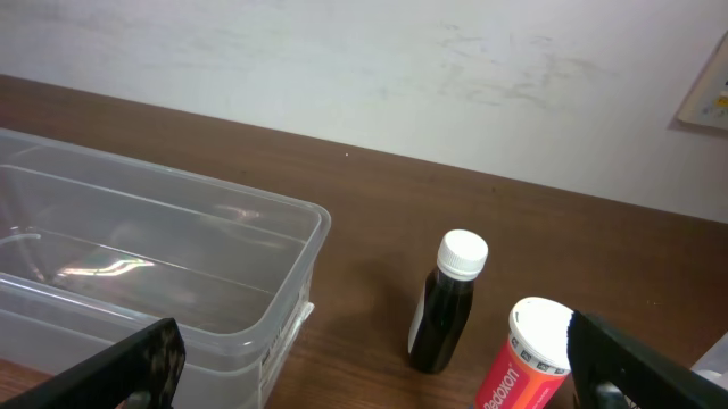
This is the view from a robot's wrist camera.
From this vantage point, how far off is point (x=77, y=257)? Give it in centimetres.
Approximately 33 cm

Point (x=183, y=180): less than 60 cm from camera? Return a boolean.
True

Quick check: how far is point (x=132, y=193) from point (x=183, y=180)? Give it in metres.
Approximately 0.05 m

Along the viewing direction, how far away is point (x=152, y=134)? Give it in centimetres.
Approximately 57 cm

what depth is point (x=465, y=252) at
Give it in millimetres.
Approximately 231 mm

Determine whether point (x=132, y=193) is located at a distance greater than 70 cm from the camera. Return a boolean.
False

